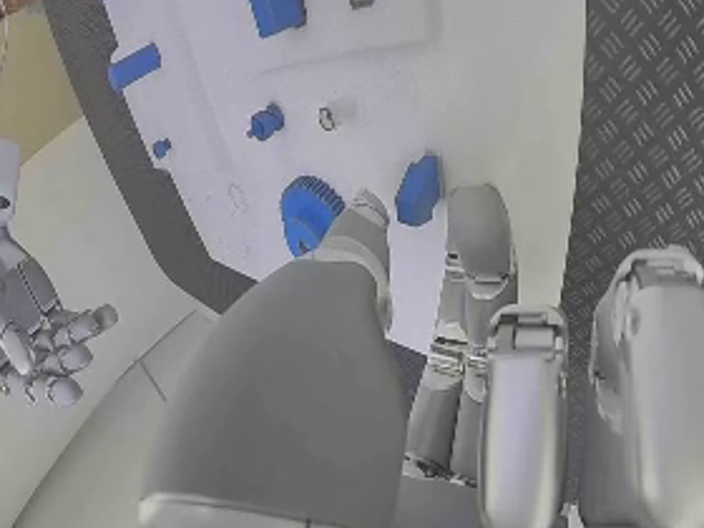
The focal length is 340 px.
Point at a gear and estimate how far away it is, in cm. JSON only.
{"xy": [310, 212], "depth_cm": 19.0}
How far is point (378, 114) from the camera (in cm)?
14.2
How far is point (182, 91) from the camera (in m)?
0.197
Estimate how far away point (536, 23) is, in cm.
8.8
